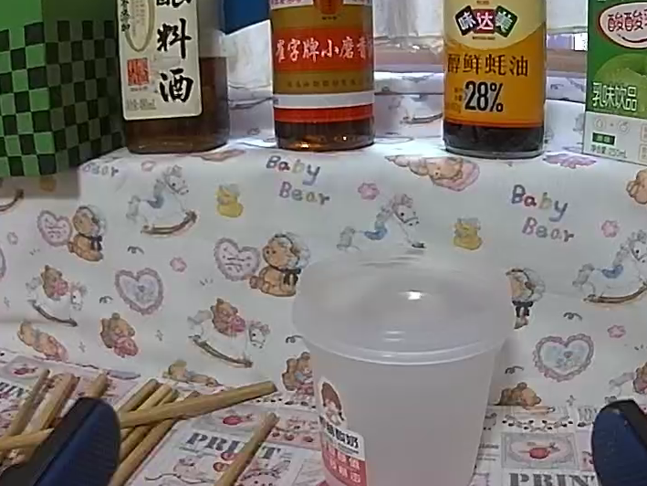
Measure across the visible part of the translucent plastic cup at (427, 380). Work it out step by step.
Physical size ≈ 7.6 cm
Opposite edges: (315, 389), (495, 375)
Size in the image = √((495 − 315)² + (389 − 375)²) = 181 px
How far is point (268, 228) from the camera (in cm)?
31.1
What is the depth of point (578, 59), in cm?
37.1
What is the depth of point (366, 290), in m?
0.252
